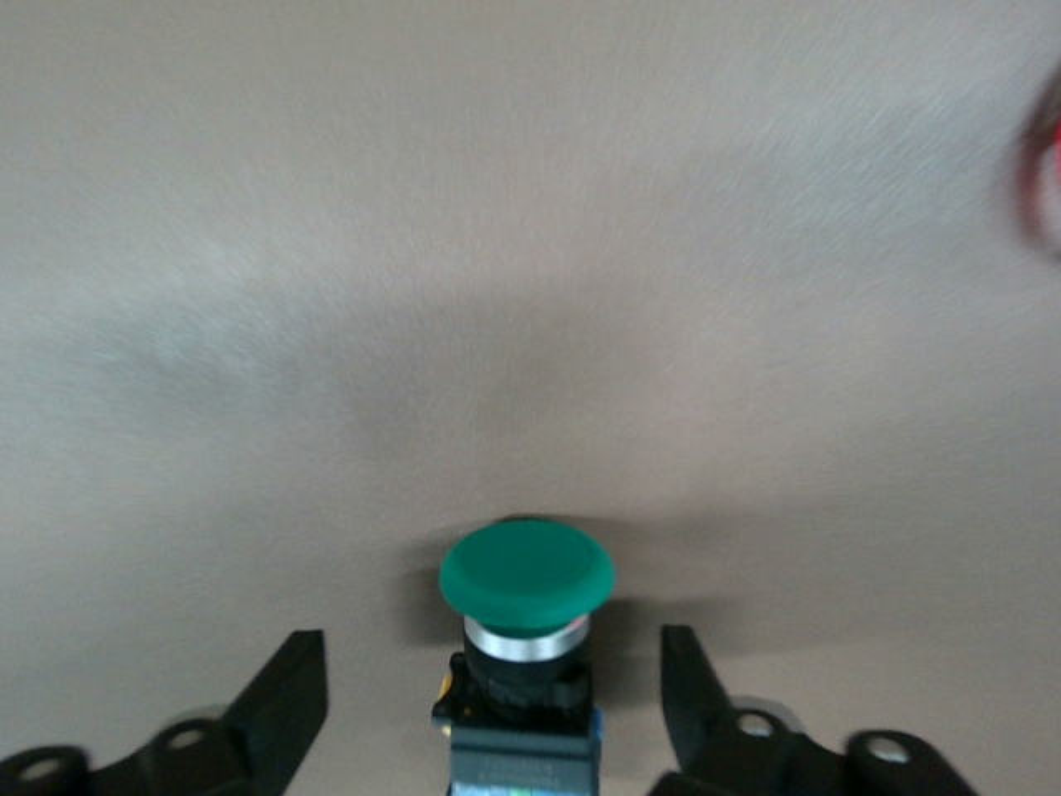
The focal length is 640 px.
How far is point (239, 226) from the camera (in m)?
0.150
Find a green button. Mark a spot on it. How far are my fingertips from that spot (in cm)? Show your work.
Where the fingertips would meet: pixel (495, 648), depth: about 16.4 cm
Green button: pixel (521, 576), depth: about 14.1 cm
Forward = object depth - fingertip depth = 14.1 - 16.4 = -2.3 cm
Right of the fingertips: about 0.7 cm
Down from the fingertips: about -2.5 cm
Total distance = sqrt(forward^2 + right^2 + down^2) = sqrt((-2.3)^2 + 0.7^2 + (-2.5)^2) = 3.5 cm
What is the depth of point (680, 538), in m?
0.158
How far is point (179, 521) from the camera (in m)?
0.169
